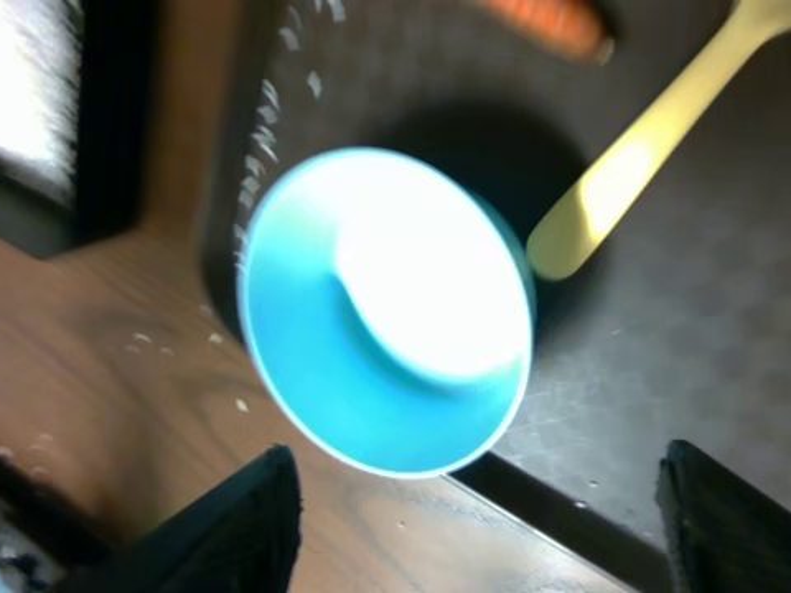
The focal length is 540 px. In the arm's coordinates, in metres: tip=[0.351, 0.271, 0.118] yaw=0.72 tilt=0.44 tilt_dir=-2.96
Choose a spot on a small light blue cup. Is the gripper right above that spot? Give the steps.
Small light blue cup: at (406, 425)
Spot straight below the gripper: (591, 323)
Gap right in the picture ~ -0.070 m
Gap up in the picture ~ -0.046 m
Picture right, in the arm's axes = (cos(yaw), sin(yaw)) = (cos(0.72), sin(0.72)) = (0.752, 0.659)
Picture up, in the arm's axes = (-sin(yaw), cos(yaw)) = (-0.659, 0.752)
Move = gap right * picture right + gap up * picture up = -0.070 * (0.752, 0.659) + (-0.046) * (-0.659, 0.752) = (-0.022, -0.081) m
New position = tip + move = (0.351, 0.271) + (-0.022, -0.081) = (0.329, 0.190) m
Length of the move = sqrt((-0.022)**2 + (-0.081)**2) = 0.084 m
Lined up (within 0.02 m)? 0.084 >= 0.02, so no
